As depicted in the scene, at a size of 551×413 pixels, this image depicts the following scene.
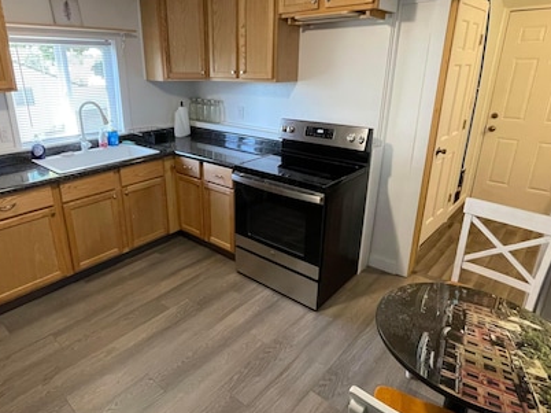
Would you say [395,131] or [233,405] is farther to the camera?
[395,131]

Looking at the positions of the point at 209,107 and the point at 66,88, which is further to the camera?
the point at 209,107

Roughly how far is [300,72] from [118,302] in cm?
222

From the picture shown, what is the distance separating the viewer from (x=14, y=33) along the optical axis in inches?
91.5

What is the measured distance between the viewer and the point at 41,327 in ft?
7.18

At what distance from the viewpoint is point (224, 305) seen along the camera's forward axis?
2.49 meters

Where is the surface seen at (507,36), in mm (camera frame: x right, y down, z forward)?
(2268, -1694, 3668)

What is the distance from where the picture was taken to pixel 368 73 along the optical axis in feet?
8.32

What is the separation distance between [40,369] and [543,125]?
15.2 ft

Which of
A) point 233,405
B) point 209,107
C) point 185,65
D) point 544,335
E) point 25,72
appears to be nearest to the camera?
point 544,335

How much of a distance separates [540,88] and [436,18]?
2.08 metres

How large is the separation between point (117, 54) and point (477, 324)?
10.5 ft

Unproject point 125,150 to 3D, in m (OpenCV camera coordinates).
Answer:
(-1.37, -0.51, 3.08)

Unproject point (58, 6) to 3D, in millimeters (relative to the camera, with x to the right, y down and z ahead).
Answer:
(-1673, -1537, 2499)

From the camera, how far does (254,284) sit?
275 cm

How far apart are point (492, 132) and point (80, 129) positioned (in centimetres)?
416

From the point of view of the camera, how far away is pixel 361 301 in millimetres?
2620

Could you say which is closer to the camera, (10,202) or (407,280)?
(10,202)

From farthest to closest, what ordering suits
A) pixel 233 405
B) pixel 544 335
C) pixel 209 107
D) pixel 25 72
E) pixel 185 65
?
pixel 209 107
pixel 185 65
pixel 25 72
pixel 233 405
pixel 544 335

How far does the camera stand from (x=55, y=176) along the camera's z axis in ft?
7.50

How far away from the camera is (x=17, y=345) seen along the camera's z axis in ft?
6.72

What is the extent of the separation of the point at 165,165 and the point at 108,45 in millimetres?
1182

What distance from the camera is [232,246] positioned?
2.93m
